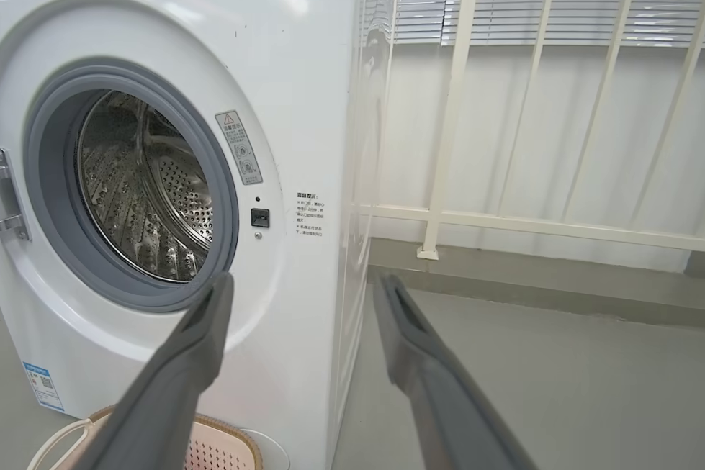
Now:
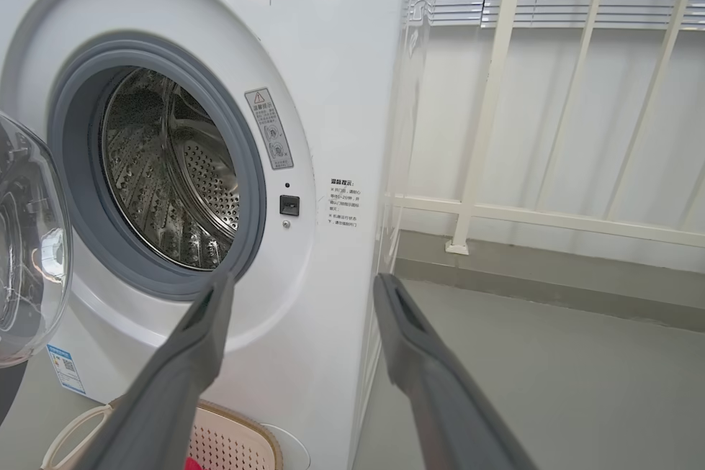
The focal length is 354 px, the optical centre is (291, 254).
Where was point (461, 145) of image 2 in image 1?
[427, 156]
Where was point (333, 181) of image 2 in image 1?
[298, 195]
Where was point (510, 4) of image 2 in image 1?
[467, 23]
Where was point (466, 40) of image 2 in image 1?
[428, 57]
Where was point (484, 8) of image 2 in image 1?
[443, 27]
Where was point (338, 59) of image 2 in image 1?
[298, 85]
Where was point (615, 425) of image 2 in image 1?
[577, 415]
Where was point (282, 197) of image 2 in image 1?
[253, 210]
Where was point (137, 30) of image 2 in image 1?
[111, 56]
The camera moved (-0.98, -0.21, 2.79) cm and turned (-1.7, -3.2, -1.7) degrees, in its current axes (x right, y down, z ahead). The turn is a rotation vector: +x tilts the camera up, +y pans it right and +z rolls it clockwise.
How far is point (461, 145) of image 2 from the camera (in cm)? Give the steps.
In image 1: (427, 156)
Lens distortion: small
With the camera's turn undone = (427, 156) rotated by (1.7, 3.2, 1.7) degrees = (455, 147)
Disparity in x = 455 - 461 = -6 px, too small to triangulate
Depth by eye ≈ 128.4 cm
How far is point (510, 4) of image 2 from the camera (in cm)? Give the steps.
In image 1: (467, 23)
Lens distortion: too large to triangulate
Depth by eye ≈ 96.3 cm
